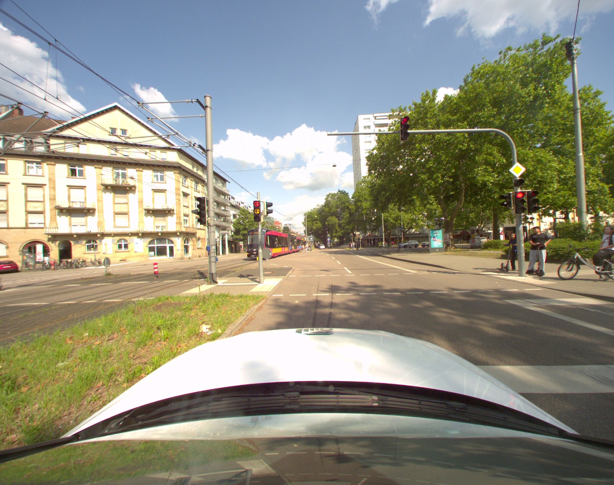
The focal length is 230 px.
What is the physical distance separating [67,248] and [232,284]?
136ft

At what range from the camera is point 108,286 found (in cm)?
991

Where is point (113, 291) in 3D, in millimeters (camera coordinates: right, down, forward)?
(-7376, 1866, 8575)

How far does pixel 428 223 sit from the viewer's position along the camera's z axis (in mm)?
79364

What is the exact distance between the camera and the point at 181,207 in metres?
39.0

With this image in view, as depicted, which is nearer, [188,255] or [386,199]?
[386,199]

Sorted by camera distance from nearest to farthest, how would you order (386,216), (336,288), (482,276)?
(336,288)
(482,276)
(386,216)

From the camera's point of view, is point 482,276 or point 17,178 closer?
point 482,276

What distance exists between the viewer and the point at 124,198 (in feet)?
117

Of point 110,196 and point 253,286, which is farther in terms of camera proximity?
point 110,196

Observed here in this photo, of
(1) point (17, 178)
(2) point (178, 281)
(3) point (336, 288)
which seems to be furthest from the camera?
(1) point (17, 178)

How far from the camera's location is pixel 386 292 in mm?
6715

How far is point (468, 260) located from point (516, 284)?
25.6 ft

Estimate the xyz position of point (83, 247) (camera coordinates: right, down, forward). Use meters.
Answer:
(-33.00, 0.85, 33.33)

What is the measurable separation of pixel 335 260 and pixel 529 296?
611 inches

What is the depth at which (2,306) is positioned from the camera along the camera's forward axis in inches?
273

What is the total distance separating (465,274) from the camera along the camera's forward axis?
31.8 ft

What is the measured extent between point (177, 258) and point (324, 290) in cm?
3786

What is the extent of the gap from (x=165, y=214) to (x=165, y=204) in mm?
1753

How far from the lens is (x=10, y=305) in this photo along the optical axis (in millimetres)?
6995

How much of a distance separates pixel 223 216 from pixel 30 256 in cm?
3196

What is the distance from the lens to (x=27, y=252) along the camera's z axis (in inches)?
1251

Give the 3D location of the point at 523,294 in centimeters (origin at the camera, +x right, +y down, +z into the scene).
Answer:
(571, 142, 619)
